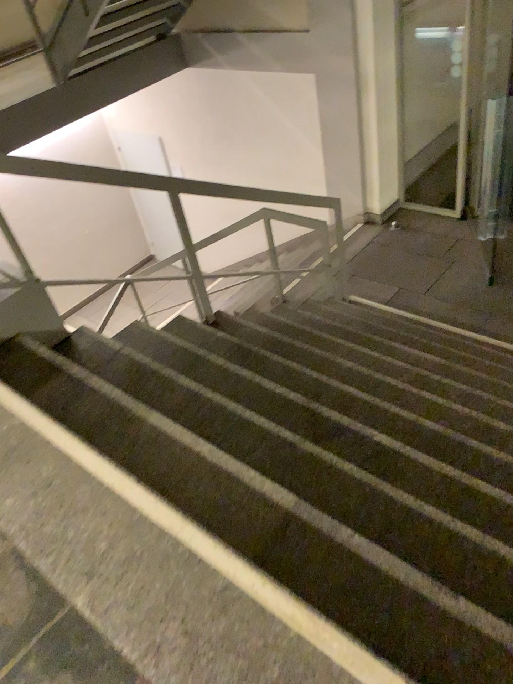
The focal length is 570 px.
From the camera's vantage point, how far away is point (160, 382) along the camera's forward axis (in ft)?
7.92

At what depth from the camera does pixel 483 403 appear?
8.99 feet

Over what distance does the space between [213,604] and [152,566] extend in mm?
190

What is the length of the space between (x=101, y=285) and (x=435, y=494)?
1832 millimetres

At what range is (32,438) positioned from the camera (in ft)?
6.00

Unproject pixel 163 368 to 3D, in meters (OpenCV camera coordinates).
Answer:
(-0.41, 0.15, 2.50)

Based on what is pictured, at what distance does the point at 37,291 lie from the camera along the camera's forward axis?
2629 mm

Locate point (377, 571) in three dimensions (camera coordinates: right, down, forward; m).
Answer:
(0.31, 0.61, 1.47)

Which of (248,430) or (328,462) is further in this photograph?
(248,430)

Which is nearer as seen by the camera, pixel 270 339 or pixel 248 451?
pixel 248 451

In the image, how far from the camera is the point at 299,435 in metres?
2.14

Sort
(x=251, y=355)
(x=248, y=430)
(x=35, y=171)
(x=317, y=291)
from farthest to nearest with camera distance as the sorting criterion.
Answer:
(x=317, y=291) > (x=251, y=355) > (x=35, y=171) > (x=248, y=430)

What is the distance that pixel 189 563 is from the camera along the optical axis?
1.39m

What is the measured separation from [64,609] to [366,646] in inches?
28.1

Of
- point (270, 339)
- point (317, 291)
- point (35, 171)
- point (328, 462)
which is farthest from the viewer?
point (317, 291)

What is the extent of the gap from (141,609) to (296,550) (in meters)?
0.44

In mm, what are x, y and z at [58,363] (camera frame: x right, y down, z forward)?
(-821, 120, 2371)

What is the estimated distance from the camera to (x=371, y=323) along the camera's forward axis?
388 cm

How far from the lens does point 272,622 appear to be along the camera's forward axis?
1.25 m

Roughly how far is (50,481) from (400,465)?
1209mm

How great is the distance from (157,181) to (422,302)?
2732 millimetres

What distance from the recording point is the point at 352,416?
2.39 meters

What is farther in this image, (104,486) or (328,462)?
(328,462)
